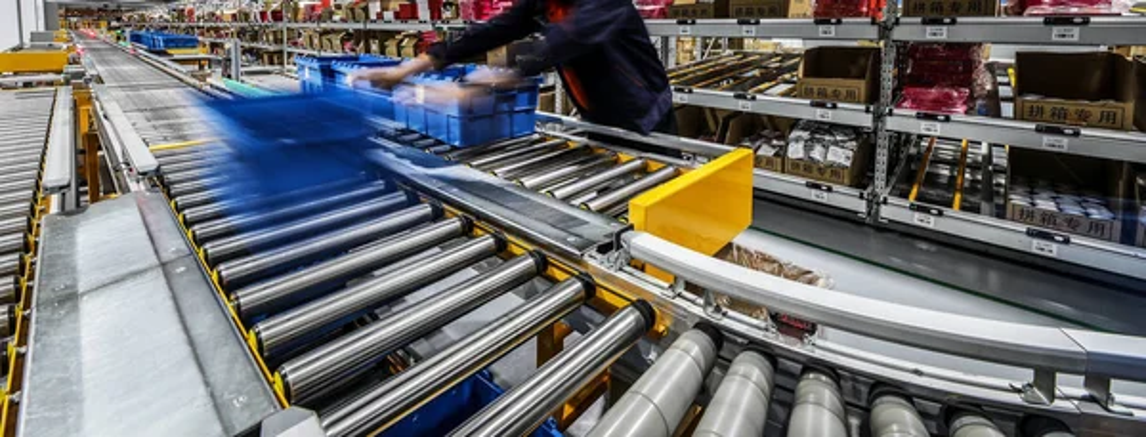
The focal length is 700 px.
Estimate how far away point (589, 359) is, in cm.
137.9
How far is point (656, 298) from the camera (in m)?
1.539
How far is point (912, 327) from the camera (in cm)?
128.9
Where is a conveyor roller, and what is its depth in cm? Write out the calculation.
Position in the image: (398, 331)
Edge pixels: (283, 386), (543, 256)
Span in pixels = sqrt((543 - 283)**2 + (386 - 256)**2) = 291 px
Real span ~ 58.3 cm
Depth = focal length * real span / span in pixels = 700 * 58.3 / 291 = 140.2 cm
